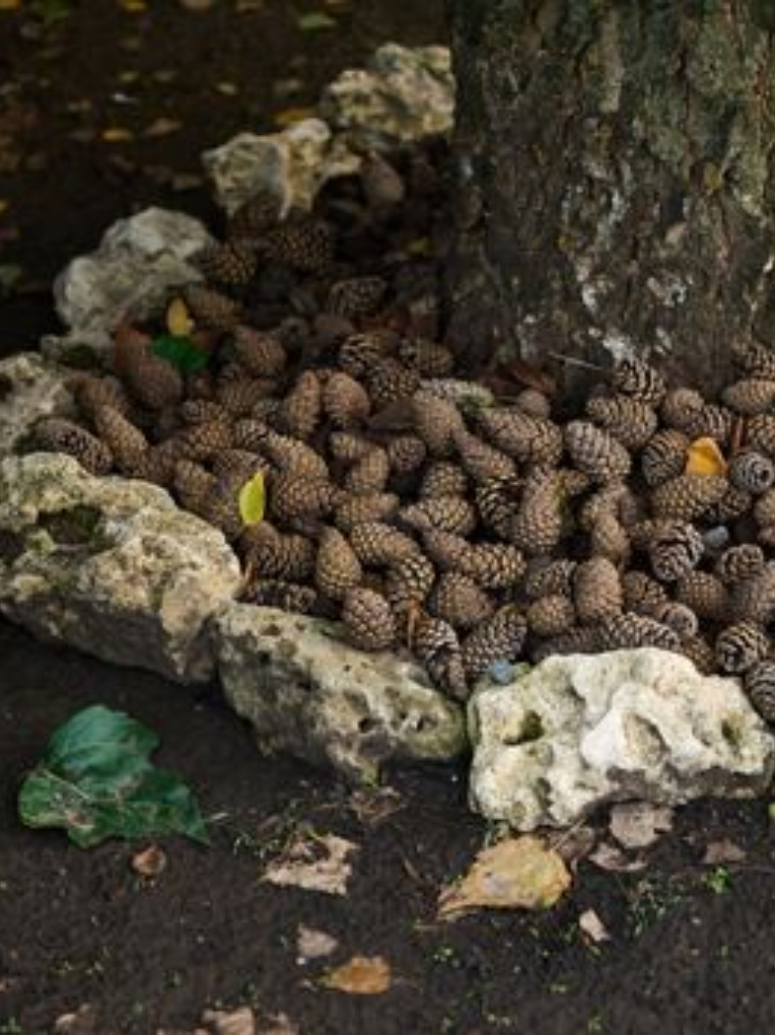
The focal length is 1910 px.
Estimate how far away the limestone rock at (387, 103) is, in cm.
458.6
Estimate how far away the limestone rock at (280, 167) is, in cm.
438.7
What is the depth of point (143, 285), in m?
4.05
